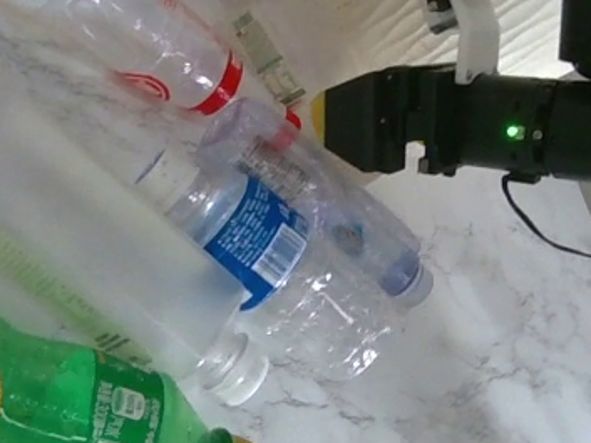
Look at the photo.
Pulling the green bottle near (87, 427) to centre it in the picture: is the trailing edge its left or right side?
left

If the wrist camera rolled 180 degrees about its lens axis, on which side of the blue-labelled bottle near (288, 251) would the green bottle near (87, 427) appear, left or right?
right

In standard image coordinates, where y grows downward, which of the blue-labelled bottle near (288, 251) or the green bottle near (87, 427) has the smaller y value?
the blue-labelled bottle

